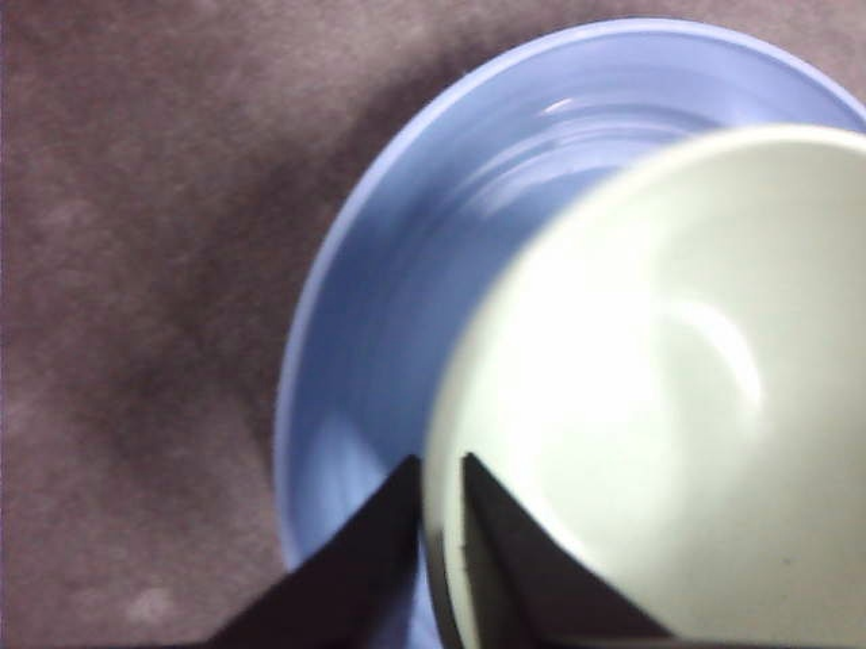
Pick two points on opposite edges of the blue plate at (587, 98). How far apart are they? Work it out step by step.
Actual size ~ 14.3 cm
Edges: (279, 398), (750, 38)
Size in the image = sqrt((750 - 279)**2 + (398 - 38)**2) = 593 px
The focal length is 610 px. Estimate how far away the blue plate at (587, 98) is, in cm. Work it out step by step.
Depth = focal length * actual size / size in the image = 610 * 14.3 / 593 = 14.7 cm
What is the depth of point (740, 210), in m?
0.128
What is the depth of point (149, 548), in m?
0.142
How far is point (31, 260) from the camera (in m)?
0.136
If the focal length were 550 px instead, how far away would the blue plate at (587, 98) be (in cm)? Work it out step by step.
Depth = focal length * actual size / size in the image = 550 * 14.3 / 593 = 13.3 cm
